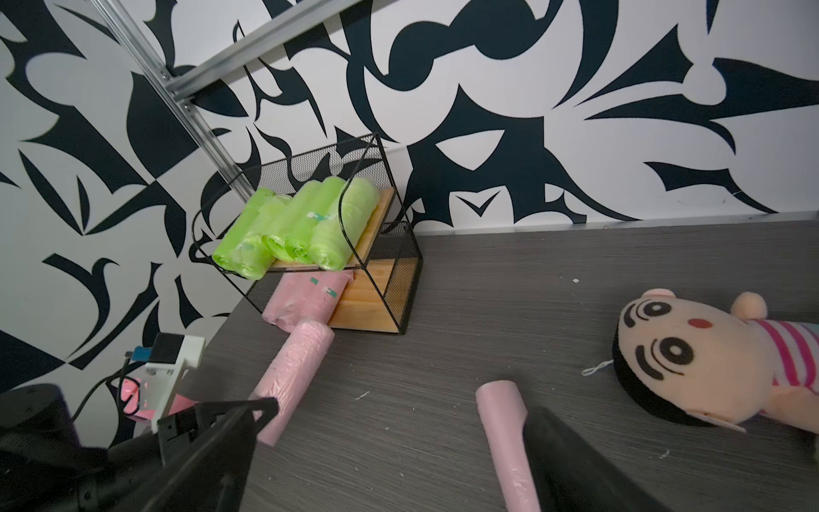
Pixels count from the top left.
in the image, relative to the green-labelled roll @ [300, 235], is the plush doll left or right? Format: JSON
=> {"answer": "right"}
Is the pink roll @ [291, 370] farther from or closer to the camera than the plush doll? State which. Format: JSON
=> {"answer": "farther"}
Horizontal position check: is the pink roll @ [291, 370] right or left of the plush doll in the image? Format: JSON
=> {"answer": "left"}
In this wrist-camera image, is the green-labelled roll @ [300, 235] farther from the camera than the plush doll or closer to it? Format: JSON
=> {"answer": "farther"}
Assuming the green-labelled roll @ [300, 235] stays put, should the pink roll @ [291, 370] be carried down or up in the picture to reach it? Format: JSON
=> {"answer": "up"}
